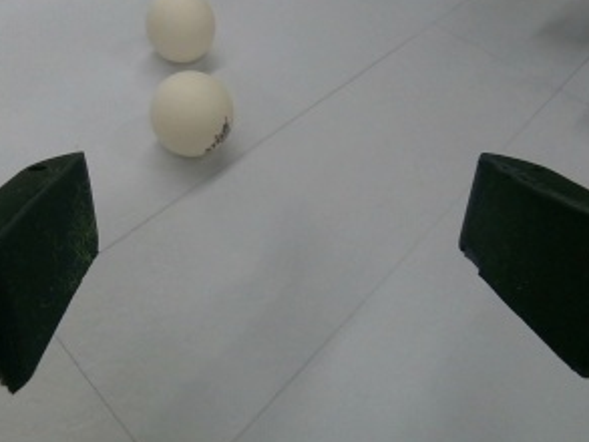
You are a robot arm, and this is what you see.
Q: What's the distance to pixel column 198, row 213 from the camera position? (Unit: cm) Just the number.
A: 19.7
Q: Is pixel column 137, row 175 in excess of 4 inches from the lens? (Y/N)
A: Y
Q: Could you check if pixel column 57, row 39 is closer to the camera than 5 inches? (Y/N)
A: N
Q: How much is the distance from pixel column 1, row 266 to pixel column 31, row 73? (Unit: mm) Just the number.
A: 223
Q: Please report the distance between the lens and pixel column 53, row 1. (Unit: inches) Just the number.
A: 10.8
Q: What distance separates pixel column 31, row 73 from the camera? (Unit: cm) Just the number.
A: 23.4
